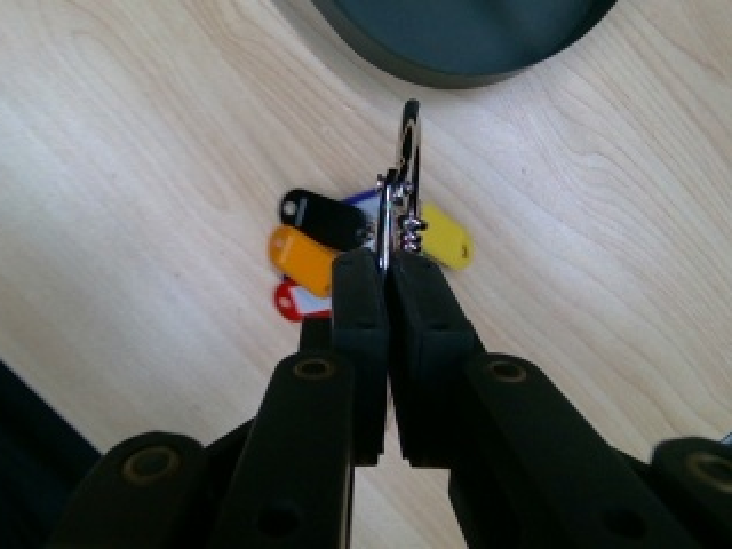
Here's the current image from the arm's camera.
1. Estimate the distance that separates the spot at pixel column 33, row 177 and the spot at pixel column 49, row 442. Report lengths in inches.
5.4
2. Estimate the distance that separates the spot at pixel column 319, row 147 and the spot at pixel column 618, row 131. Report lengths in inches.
5.9
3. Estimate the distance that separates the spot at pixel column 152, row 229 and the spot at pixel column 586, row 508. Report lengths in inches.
9.0
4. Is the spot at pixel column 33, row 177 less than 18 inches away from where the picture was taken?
yes
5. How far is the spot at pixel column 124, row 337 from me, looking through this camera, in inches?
9.6
